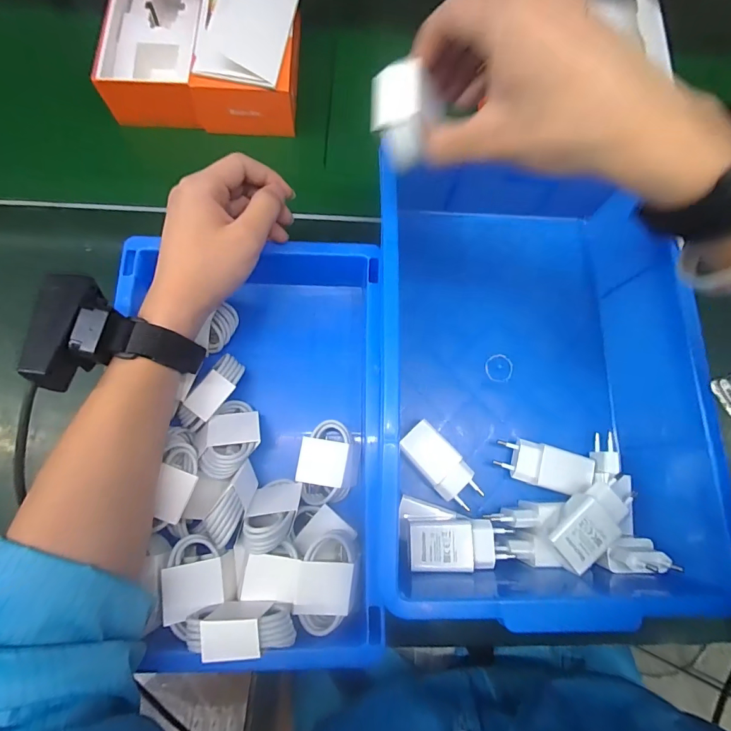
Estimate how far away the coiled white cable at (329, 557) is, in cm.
28.8
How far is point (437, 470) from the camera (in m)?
0.328
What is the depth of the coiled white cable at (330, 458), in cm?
33.2
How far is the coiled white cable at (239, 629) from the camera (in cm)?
25.8
